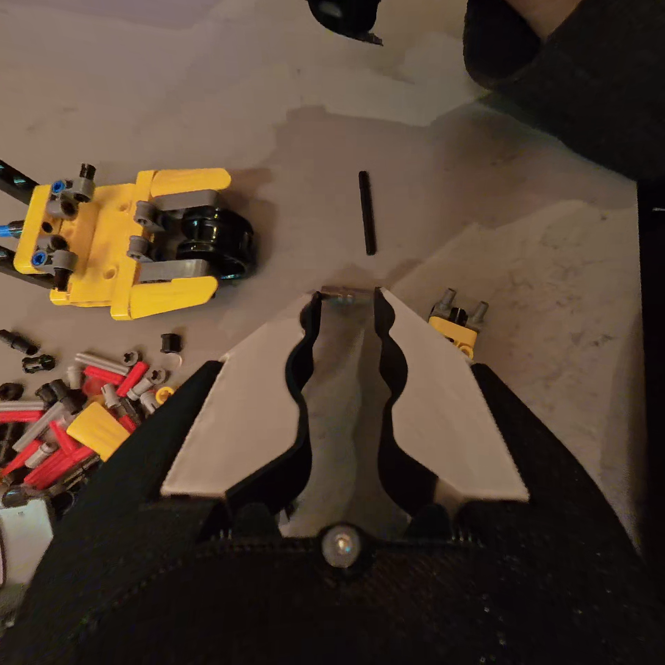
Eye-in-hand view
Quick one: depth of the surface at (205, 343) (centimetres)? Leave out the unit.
16.0
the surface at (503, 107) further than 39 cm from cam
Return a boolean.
False
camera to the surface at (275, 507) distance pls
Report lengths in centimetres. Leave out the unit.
7.2
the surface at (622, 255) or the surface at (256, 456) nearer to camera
surface at (256, 456)
